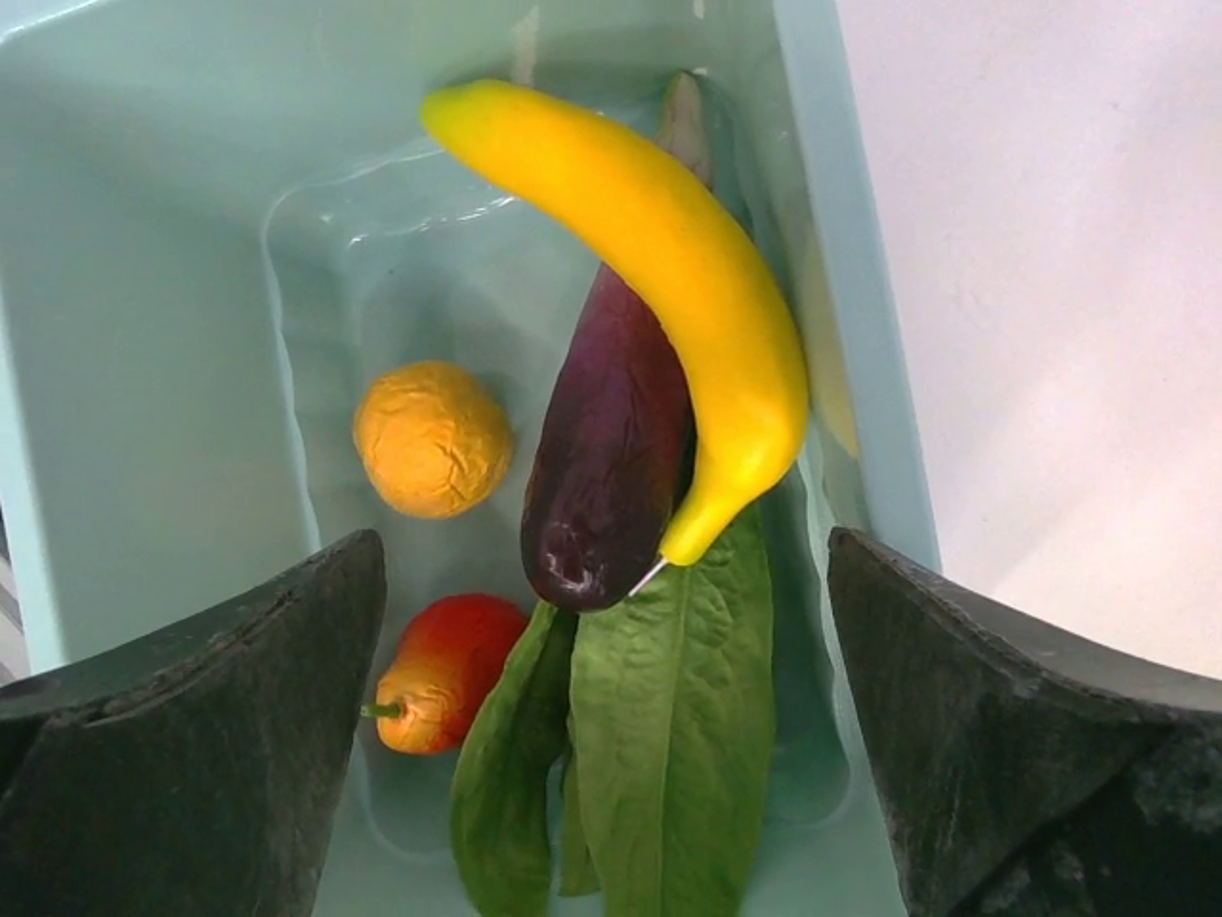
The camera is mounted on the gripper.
will need to grip the red-orange fruit at x=451, y=669, how wide is it
Answer in cm. Tell me briefly. Looks like 3.8 cm.
how far is the yellow banana at x=652, y=247 from the red-orange fruit at x=451, y=669 in real life
Answer in cm. Tell me briefly. It's about 16.0 cm.
longest dimension the red-orange fruit at x=451, y=669
Answer in cm. Tell me briefly. It measures roughly 6.3 cm.
Can you tell how far the yellow banana at x=652, y=247 is from the camera, in cm? Tell me briefly. It's roughly 20.1 cm from the lens.
Work out how far the red-orange fruit at x=451, y=669 is from the camera's viewpoint. Answer in cm. Tell me briefly. The red-orange fruit at x=451, y=669 sits about 26.2 cm away.
